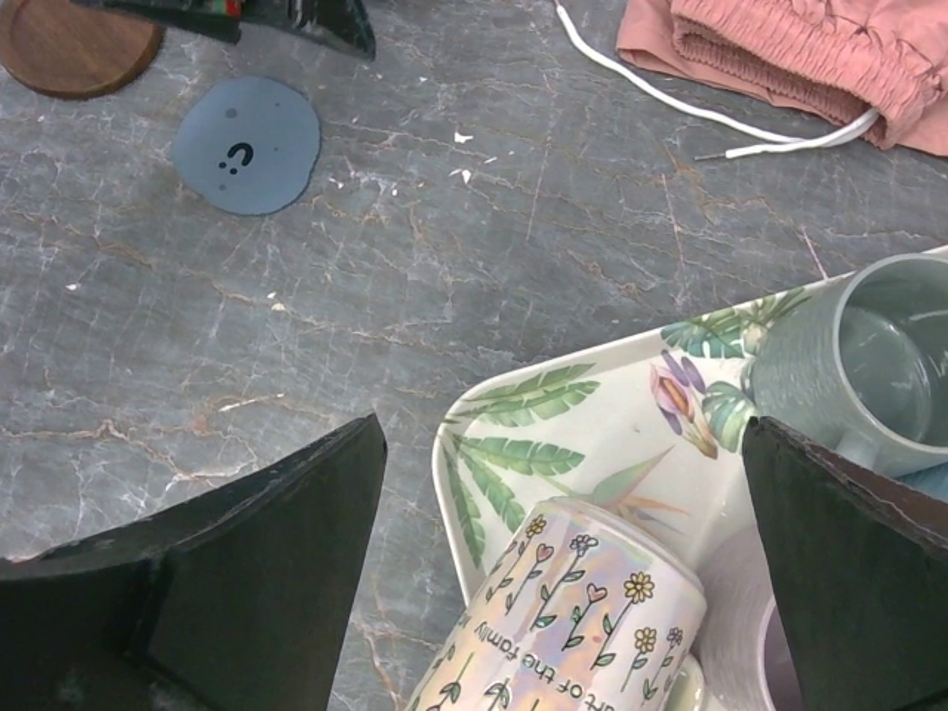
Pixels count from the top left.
The forward offset of the grey-green cup @ (892,374) from the gripper's fingertips along the approach axis is 129 millimetres.
Relative to my fingers, the leaf-patterned tray @ (609,425) is on my right.
Measured left/right from the fingertips, the flowered cup @ (569,640) sits 2 millimetres right.
Along the camera's viewing axis, the flowered cup @ (569,640) is 227 millimetres out.
The range from the camera to the leaf-patterned tray @ (609,425) is 340 millimetres.
